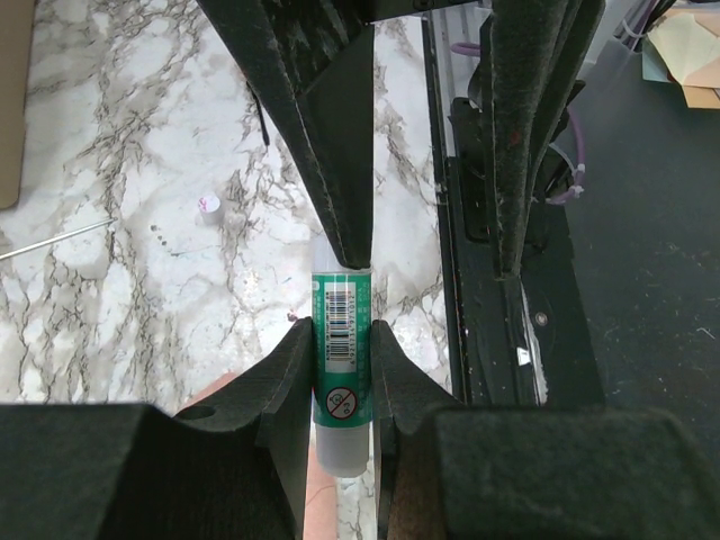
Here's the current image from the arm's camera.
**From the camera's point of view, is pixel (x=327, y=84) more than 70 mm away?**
yep

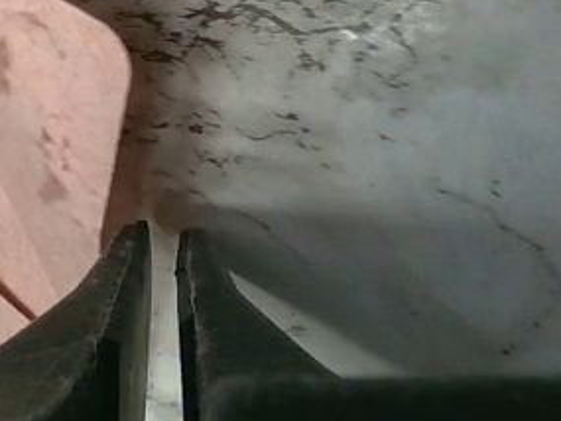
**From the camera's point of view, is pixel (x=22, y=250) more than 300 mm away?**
nope

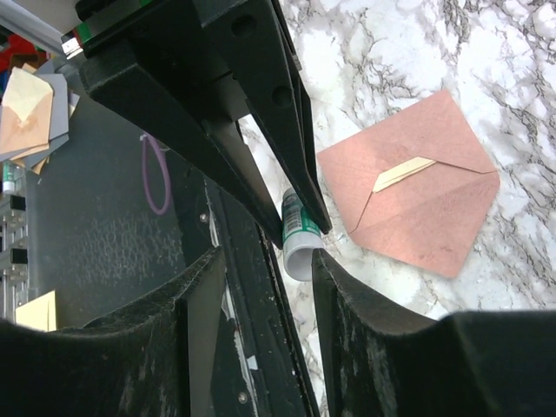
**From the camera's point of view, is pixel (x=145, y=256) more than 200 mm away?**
yep

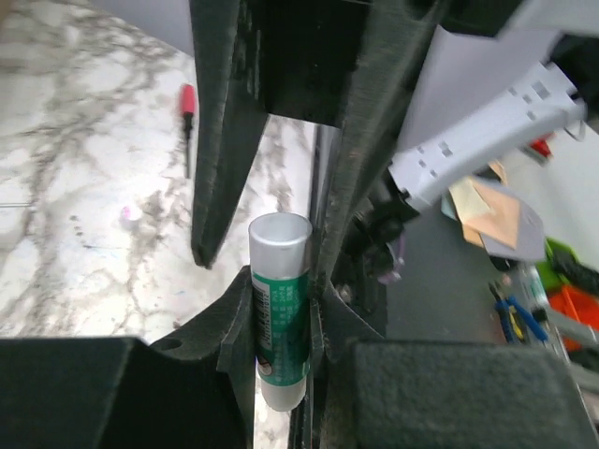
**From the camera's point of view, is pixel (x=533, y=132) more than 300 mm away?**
yep

